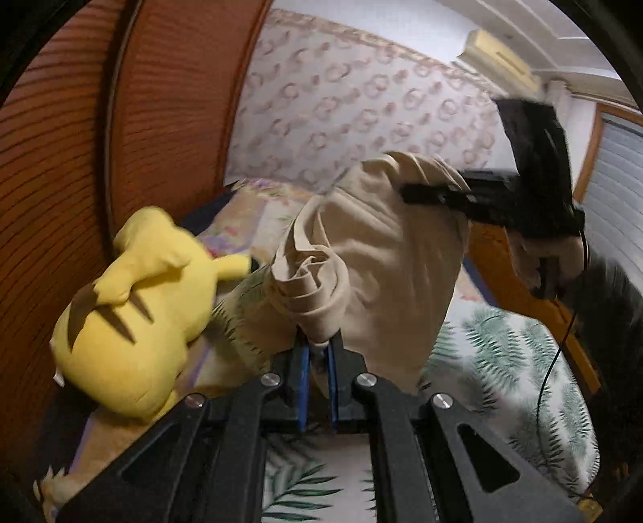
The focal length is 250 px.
What is the true 3D distance from the yellow plush toy at 137,306 to point 185,147? Roughly is fine. Answer: around 588 mm
Tell me if the yellow plush toy at 137,306 is beyond 700 mm from the camera. Answer: no
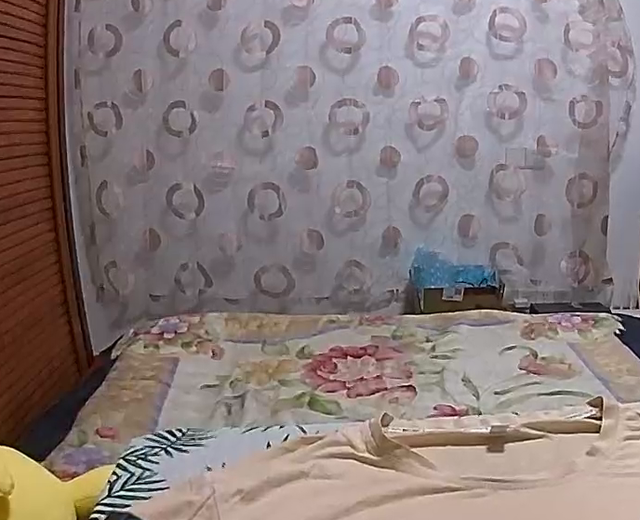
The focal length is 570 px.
What is the true 3D distance from point 458,102 to point 351,144? Roughly is fine. Answer: around 453 mm
Tell me if point 458,102 is beyond 3000 mm from the camera. Answer: no
